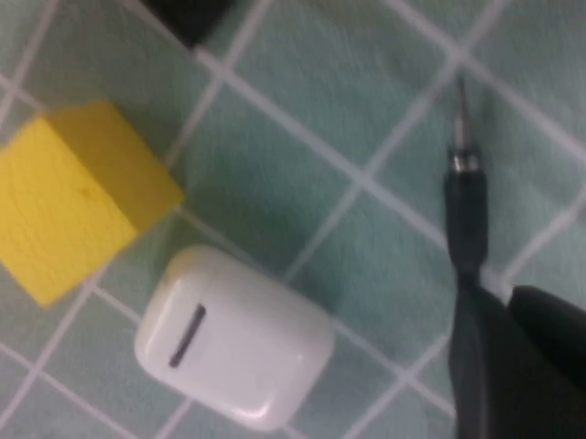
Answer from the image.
Operator: Not the length, the width: how wide is the white earbud case? Use a full sentence.
Robot: The width across the white earbud case works out to 5.9 centimeters.
Operator: Let me check the distance from the white earbud case seen at (233, 334) to the rod seen at (464, 210). Use a full sentence.
Robot: The rod lies at a distance from the white earbud case of about 8.1 centimeters.
